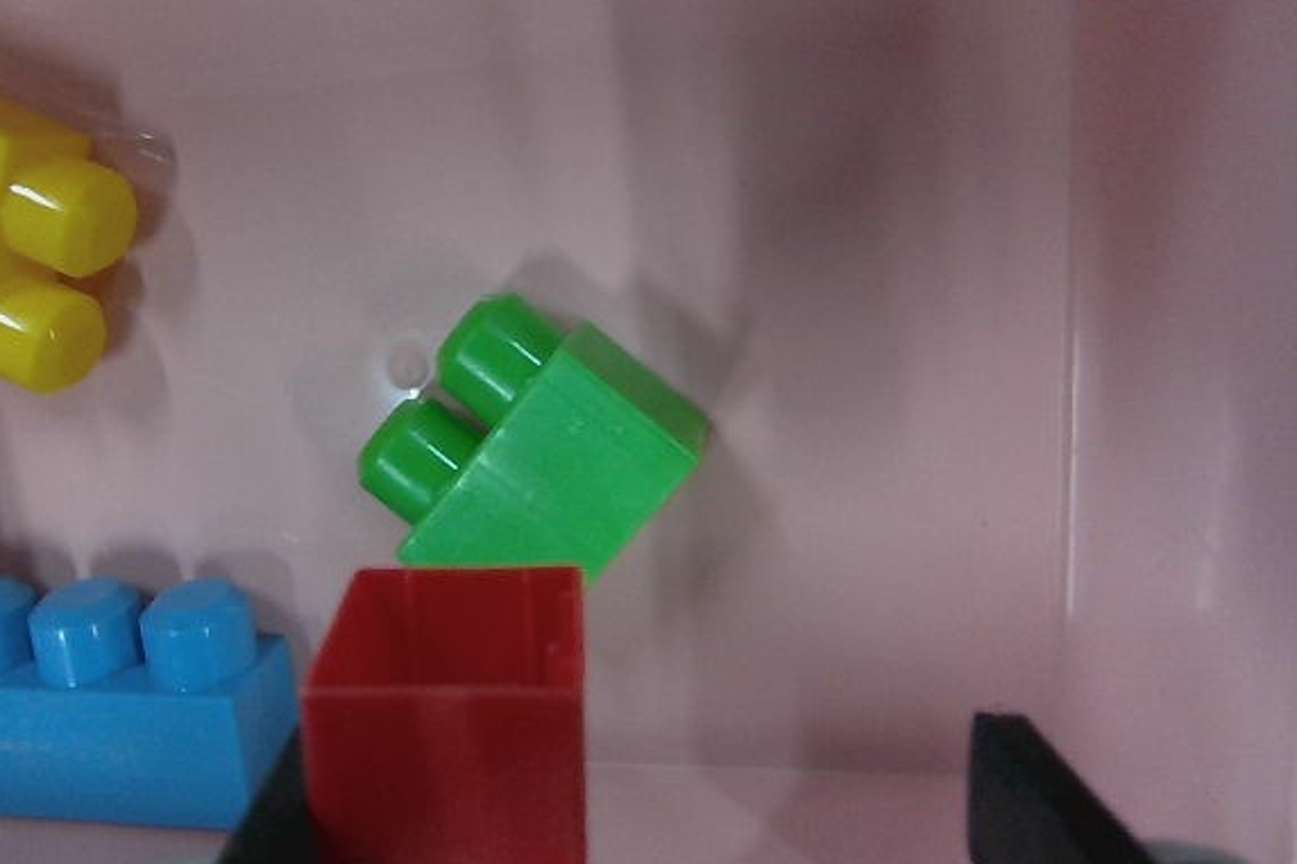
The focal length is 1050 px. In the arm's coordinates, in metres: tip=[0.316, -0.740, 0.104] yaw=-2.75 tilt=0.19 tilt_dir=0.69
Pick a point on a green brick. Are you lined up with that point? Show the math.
Green brick: at (579, 443)
Where the gripper would land: (699, 531)
Offset right in the image ≈ -0.022 m
Offset up in the image ≈ 0.031 m
Image right, in the arm's axes = (cos(yaw), sin(yaw)) = (cos(-2.75), sin(-2.75)) = (-0.924, -0.382)
Image up, in the arm's axes = (-sin(yaw), cos(yaw)) = (0.382, -0.924)
Move = offset right * image right + offset up * image up = -0.022 * (-0.924, -0.382) + 0.031 * (0.382, -0.924) = (0.032, -0.020) m
Target = tip + move = (0.316, -0.740) + (0.032, -0.020) = (0.348, -0.760) m
Distance to move = sqrt(0.032^2 + (-0.020)^2) = 0.038 m
Lined up (within 0.02 m)? 0.038 >= 0.02, so no
